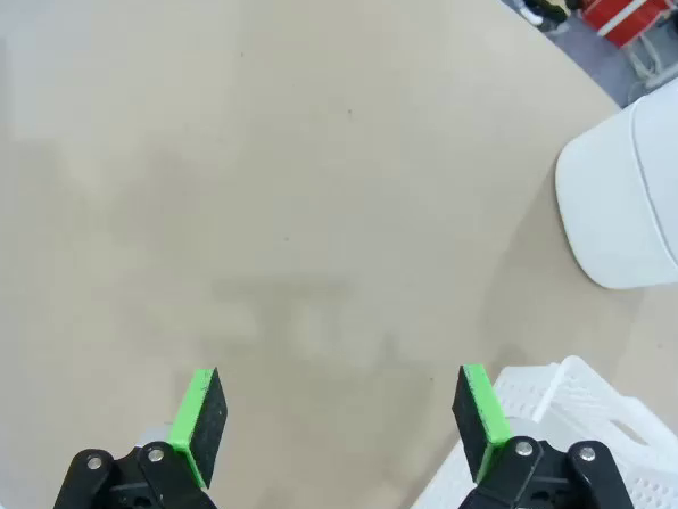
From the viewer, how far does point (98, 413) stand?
0.215 metres

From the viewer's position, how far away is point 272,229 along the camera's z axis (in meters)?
0.250

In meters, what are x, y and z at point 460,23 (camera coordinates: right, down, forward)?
(0.101, -0.196, 0.302)

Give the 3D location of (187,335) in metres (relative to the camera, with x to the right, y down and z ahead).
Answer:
(-0.091, 0.048, 0.233)

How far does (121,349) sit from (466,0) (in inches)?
15.14

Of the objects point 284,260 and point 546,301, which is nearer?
point 284,260

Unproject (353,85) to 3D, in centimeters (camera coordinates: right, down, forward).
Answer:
(1.0, -11.8, 27.4)

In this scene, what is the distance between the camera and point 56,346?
0.216 metres

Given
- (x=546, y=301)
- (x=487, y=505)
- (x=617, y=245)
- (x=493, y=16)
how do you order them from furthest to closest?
(x=493, y=16) → (x=546, y=301) → (x=617, y=245) → (x=487, y=505)

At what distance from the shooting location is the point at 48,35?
0.240 metres

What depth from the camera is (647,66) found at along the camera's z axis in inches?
60.03

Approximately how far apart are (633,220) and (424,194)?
142mm

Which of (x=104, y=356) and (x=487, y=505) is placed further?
(x=104, y=356)

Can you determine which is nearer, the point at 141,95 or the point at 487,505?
the point at 487,505

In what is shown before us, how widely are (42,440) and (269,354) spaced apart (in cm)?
17.1

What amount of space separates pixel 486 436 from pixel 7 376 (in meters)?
0.286

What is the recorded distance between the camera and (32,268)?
21.9 centimetres

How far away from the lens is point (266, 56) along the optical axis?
0.267 meters

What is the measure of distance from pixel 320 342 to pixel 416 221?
3.91 inches

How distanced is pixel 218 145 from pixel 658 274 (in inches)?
12.03

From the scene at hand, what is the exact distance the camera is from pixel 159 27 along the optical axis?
257 mm

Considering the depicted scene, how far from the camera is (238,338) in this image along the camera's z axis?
0.238m

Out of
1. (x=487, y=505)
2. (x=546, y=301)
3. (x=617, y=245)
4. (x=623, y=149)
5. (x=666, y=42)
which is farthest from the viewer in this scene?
(x=666, y=42)
